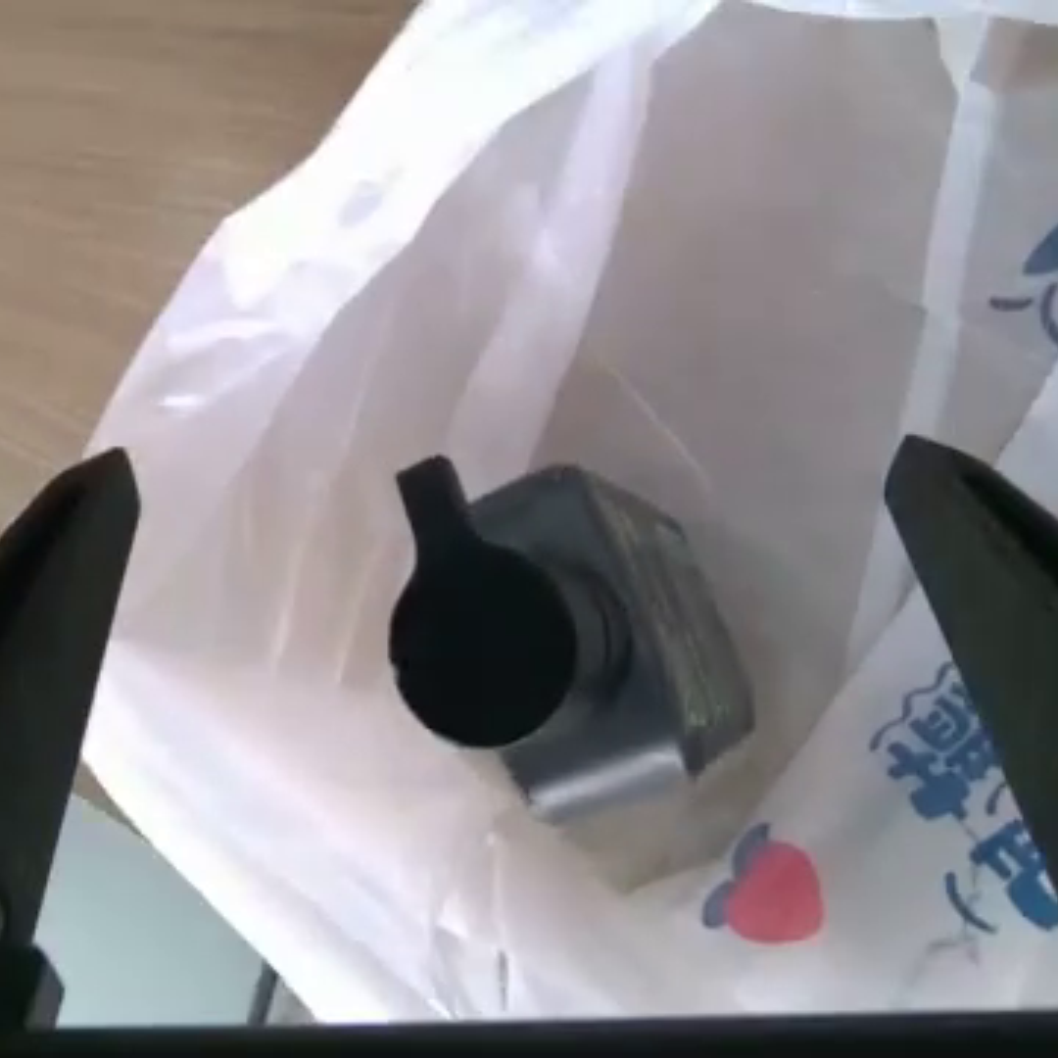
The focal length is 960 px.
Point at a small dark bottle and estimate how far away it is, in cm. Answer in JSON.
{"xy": [562, 650], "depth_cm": 13.6}
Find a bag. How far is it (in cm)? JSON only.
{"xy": [680, 245], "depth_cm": 24.7}
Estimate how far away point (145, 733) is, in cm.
21.7
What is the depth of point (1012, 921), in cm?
20.4
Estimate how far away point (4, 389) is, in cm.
37.5
